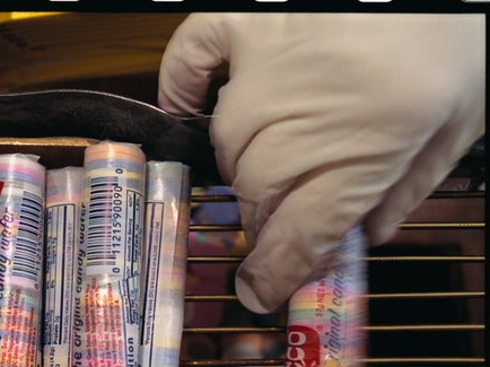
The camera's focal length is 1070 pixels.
- Could a parallel gripper set to 0.2 meters close around the white latex glove? (Y/N)
- Y
- How far away from the viewer does the worn metal plate sit? Tell me briefly.
- Relative to the camera, the worn metal plate sits at a depth of 0.471 meters.
